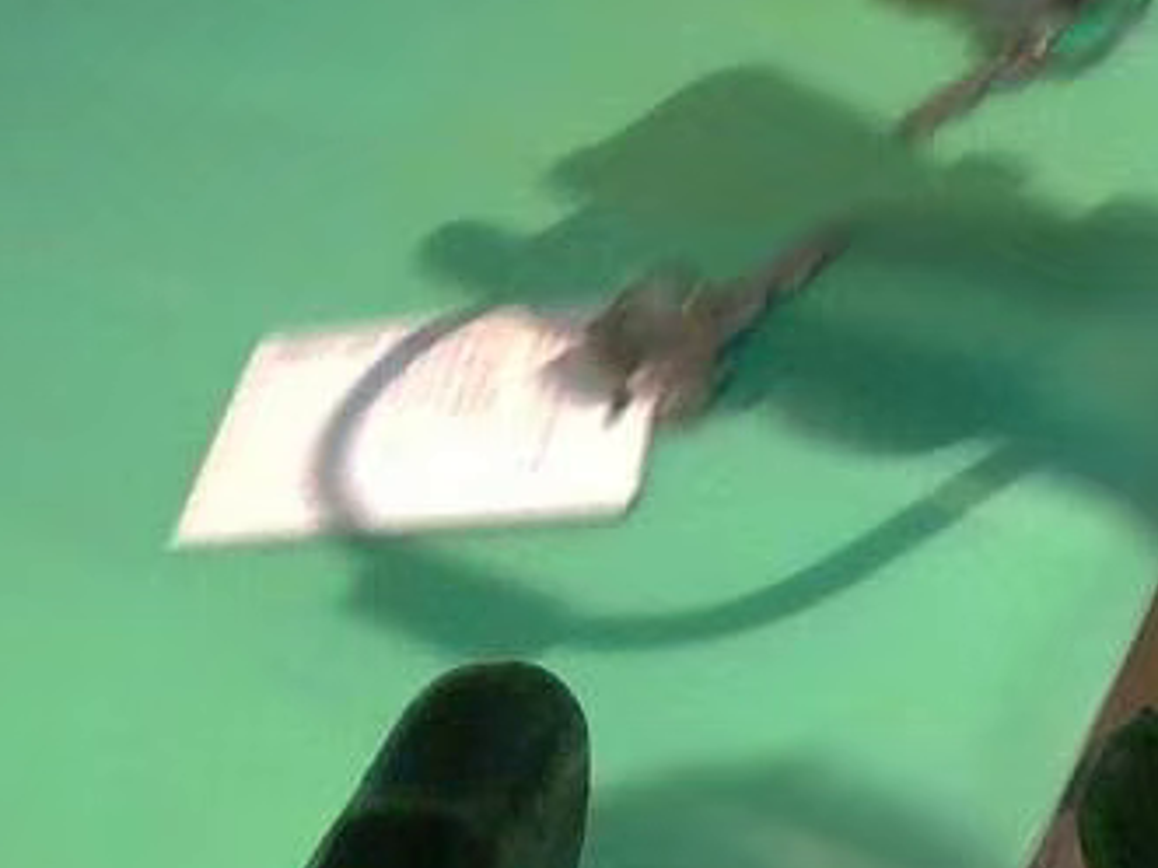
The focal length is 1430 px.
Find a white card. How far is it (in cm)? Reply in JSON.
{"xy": [383, 428], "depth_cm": 23.5}
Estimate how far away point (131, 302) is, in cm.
26.9
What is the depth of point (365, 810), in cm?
8.1
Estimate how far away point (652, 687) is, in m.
0.20
